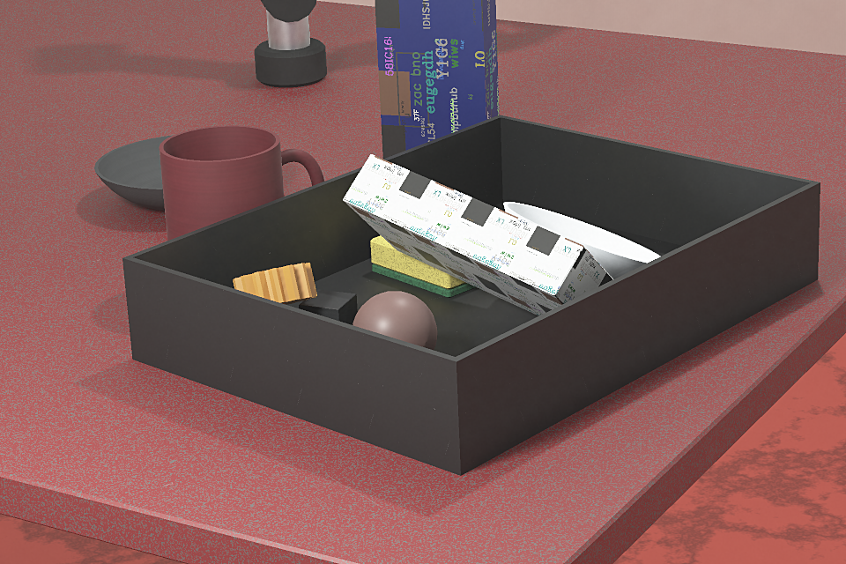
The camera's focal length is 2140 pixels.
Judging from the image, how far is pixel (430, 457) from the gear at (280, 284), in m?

approx. 0.20 m

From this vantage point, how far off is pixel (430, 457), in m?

approx. 1.30 m

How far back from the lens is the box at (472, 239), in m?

approx. 1.43 m

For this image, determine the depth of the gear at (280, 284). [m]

approx. 1.44 m

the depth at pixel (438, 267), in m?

approx. 1.54 m

